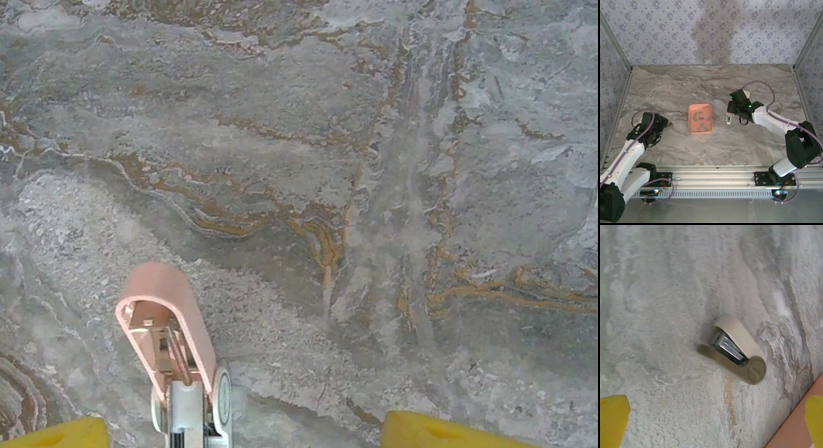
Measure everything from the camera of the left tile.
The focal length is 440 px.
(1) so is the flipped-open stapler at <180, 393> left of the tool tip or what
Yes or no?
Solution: Yes
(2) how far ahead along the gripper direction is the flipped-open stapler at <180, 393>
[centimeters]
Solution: The flipped-open stapler at <180, 393>: 6.6 centimeters.
